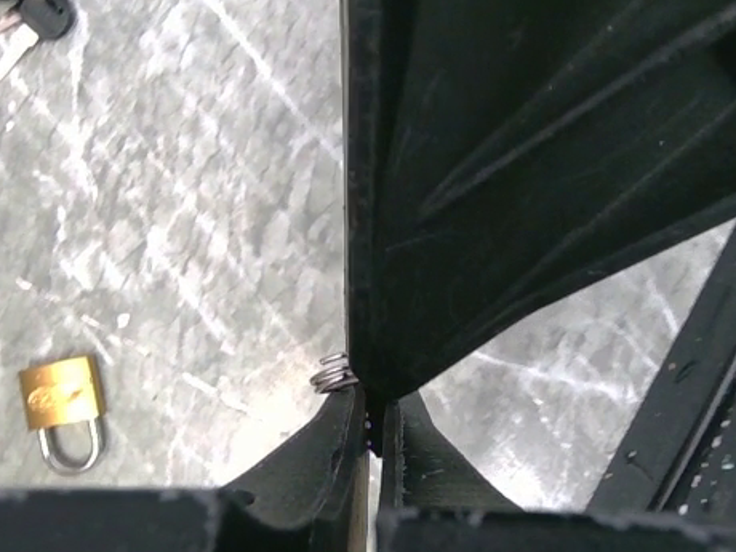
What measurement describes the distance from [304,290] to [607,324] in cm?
15.6

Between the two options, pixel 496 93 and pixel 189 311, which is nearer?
pixel 496 93

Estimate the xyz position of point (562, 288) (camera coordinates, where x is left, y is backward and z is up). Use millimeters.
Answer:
(-30, -94, -2)

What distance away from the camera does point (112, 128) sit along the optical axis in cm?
34.4

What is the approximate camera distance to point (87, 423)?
0.328 meters

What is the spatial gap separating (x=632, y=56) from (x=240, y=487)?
71mm

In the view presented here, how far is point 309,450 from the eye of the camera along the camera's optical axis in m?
0.094

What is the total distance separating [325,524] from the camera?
63 mm

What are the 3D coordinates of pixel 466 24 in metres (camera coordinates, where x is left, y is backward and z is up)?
(-0.011, -0.073, 0.029)

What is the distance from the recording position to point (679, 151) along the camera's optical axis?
0.268ft

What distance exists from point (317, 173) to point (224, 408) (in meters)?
0.131

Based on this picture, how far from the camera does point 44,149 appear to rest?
0.346 m

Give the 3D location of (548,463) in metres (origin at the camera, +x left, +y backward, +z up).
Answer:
(-0.091, -0.308, -0.095)

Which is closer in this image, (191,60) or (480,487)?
(480,487)

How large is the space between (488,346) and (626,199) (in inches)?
9.34

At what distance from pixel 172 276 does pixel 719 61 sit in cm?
29.9

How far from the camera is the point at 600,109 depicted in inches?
3.03

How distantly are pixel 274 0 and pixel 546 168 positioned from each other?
303 mm

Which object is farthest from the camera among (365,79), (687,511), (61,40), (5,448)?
(61,40)

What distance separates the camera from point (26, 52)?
1.155 ft

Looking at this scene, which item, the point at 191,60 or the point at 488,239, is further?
the point at 191,60

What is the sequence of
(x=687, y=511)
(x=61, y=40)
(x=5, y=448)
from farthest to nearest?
(x=61, y=40), (x=5, y=448), (x=687, y=511)

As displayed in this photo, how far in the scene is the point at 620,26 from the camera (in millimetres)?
73
